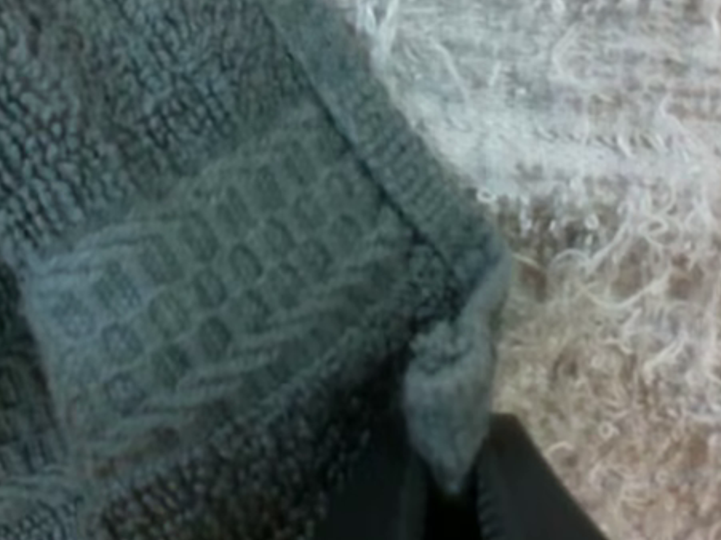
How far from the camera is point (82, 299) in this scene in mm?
138

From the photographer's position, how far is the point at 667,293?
13.2cm

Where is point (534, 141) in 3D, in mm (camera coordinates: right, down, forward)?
(23, -17, 129)

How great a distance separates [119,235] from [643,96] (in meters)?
0.073

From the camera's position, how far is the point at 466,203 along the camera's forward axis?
5.30 inches

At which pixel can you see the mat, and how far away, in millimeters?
[672, 112], 126 millimeters

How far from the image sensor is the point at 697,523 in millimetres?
140

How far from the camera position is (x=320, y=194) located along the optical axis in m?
0.139

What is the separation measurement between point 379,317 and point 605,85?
44mm

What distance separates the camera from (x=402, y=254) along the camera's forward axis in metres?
0.139

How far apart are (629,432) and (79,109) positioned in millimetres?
89

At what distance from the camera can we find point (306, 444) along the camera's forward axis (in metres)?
0.137

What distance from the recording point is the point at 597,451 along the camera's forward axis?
0.457ft

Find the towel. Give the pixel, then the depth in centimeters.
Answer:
(114,273), 13.7 centimeters

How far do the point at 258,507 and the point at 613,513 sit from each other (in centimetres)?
5.1

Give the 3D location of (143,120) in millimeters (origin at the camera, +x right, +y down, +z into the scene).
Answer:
(-30, -21, 138)
